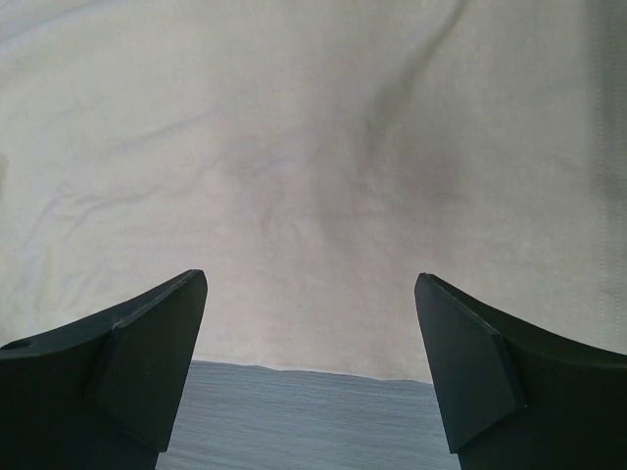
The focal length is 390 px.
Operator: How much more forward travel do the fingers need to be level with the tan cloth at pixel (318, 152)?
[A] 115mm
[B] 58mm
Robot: [A] 115mm
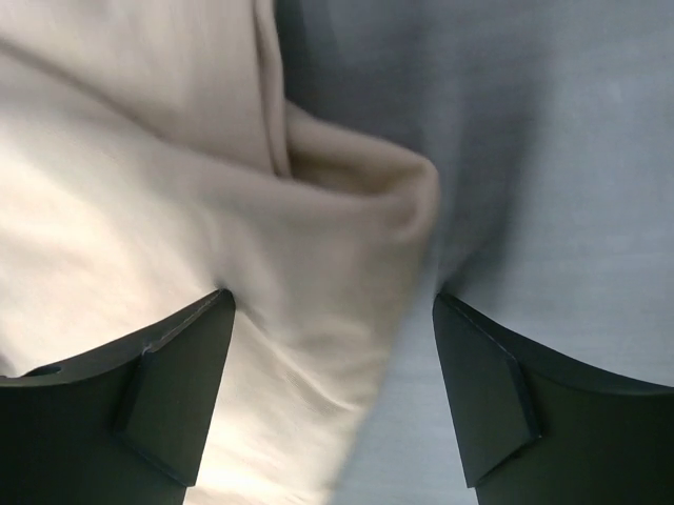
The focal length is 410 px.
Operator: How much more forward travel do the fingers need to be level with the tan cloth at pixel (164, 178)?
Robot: 21mm
